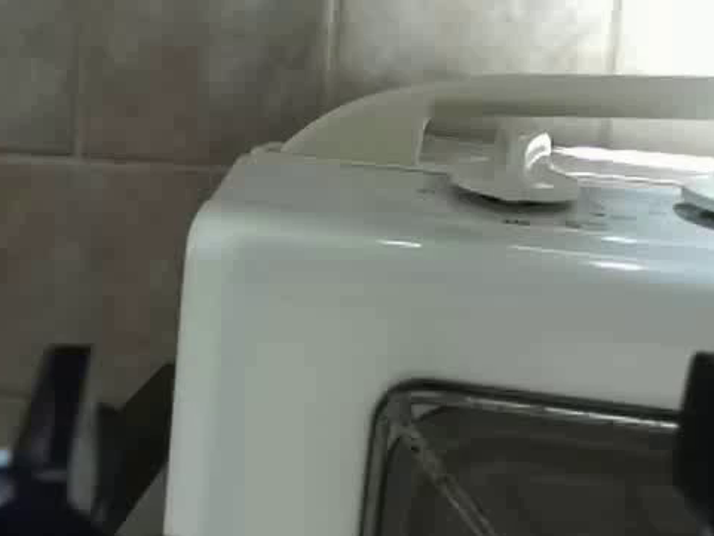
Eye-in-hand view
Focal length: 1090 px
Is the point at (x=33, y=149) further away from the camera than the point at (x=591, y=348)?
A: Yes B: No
A
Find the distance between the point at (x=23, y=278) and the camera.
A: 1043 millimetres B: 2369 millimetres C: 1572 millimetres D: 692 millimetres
A
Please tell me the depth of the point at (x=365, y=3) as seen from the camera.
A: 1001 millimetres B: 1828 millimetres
A
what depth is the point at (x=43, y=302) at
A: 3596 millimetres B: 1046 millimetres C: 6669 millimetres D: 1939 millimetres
B
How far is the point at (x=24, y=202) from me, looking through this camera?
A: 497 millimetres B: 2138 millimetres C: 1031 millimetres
C
